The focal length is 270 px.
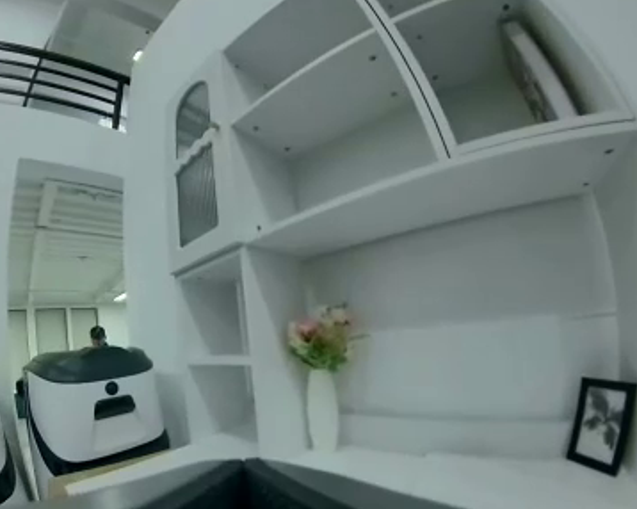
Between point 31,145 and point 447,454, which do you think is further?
point 31,145

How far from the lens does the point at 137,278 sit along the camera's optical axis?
4.461 ft

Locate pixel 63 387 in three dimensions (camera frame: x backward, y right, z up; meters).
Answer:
(-0.561, -0.849, -0.411)

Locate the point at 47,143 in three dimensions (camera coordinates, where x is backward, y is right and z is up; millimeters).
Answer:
(-1254, -1723, 911)

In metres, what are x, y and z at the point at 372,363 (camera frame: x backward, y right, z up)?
(-0.625, 0.140, -0.255)

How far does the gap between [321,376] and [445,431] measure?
307 millimetres

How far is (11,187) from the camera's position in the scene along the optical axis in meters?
1.009

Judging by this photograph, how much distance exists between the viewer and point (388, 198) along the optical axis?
47.5 cm

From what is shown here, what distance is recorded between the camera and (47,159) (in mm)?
1240

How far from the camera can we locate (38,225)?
182.6 centimetres

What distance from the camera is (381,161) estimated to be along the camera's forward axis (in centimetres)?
70.9

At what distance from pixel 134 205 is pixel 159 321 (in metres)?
0.859

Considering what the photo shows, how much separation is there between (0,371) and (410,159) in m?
2.054

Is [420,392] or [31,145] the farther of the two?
[31,145]

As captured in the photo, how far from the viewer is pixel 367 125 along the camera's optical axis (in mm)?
742

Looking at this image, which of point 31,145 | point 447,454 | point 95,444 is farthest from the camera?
point 31,145

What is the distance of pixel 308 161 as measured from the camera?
0.824 meters

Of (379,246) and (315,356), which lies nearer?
(315,356)

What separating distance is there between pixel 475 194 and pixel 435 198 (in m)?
0.077

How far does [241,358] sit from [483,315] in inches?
20.50

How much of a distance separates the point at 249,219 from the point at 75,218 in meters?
2.660

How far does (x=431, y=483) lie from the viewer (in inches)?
15.11

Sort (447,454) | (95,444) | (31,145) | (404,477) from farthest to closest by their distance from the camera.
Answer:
(31,145) > (95,444) > (447,454) > (404,477)
